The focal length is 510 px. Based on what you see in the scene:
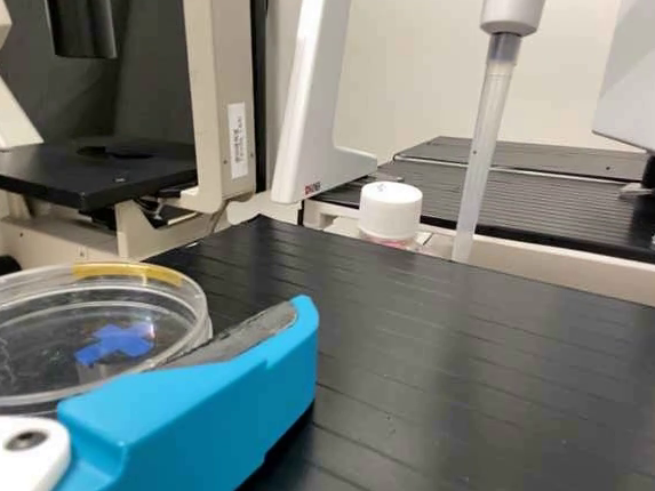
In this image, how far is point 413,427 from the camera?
157mm

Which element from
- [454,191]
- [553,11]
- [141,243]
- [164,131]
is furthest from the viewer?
[164,131]

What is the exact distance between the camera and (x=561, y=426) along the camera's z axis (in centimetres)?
16.1

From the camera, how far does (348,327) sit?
0.714 feet

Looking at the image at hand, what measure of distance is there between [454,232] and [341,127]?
0.931m

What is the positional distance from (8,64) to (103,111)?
200 mm

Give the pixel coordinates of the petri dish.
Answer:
[31, 352]

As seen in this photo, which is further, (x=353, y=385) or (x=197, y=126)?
(x=197, y=126)

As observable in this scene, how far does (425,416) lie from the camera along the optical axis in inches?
6.42

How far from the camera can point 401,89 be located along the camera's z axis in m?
1.176

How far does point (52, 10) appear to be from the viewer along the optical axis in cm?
42.2

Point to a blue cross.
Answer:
(118, 343)

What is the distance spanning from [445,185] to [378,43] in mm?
743

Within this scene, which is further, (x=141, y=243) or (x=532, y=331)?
(x=141, y=243)

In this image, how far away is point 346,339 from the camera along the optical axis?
0.679 feet

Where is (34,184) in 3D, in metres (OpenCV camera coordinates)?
(-0.218, -0.046, 0.385)

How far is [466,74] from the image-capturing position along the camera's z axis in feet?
3.589

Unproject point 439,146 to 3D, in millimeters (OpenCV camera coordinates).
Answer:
(178, -157, 827)

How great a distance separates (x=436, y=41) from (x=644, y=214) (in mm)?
776
